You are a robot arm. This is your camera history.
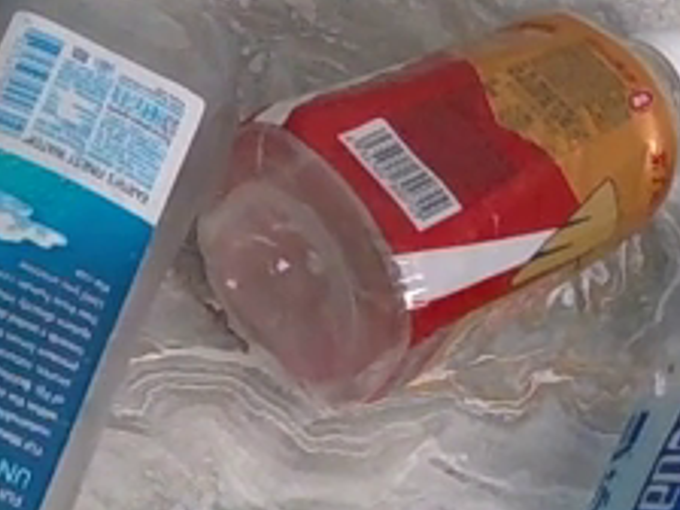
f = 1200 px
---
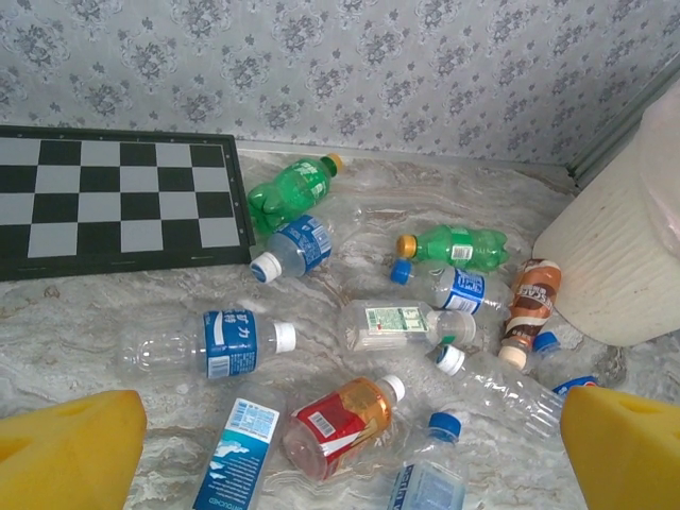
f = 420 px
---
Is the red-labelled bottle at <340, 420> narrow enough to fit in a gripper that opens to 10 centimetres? Yes
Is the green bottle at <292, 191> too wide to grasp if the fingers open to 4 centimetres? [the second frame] Yes
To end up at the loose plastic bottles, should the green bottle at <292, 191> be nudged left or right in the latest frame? right
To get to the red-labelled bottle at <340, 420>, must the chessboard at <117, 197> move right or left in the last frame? right
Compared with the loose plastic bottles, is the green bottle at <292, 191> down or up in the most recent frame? up
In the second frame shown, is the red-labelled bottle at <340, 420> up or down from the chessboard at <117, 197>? down
